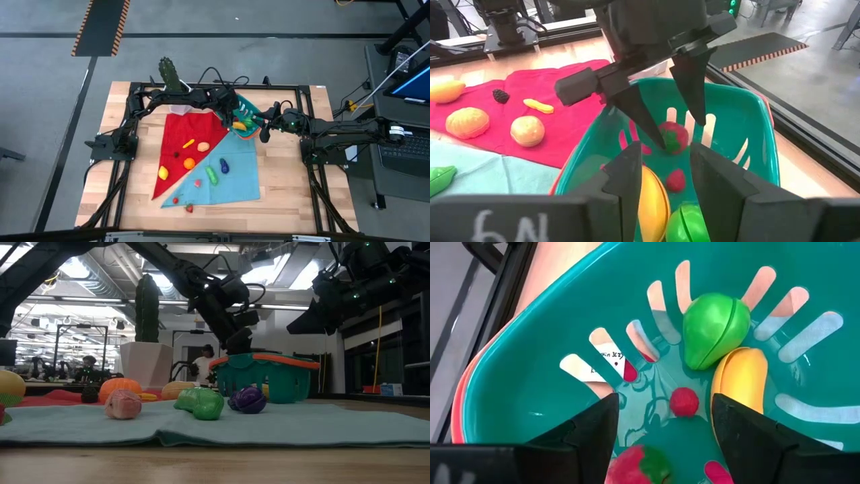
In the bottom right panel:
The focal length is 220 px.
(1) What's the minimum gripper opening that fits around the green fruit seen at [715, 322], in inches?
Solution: roughly 1.9 in
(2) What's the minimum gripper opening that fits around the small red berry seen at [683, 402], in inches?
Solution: roughly 0.9 in
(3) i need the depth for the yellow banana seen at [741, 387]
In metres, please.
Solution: I'd estimate 0.148 m.
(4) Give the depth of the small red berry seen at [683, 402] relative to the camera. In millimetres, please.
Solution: It's 174 mm away.
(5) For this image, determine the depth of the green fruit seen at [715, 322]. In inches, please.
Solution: It's about 6.2 in away.
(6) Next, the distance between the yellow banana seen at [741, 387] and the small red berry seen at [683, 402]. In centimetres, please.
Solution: It comes to 4.6 cm.
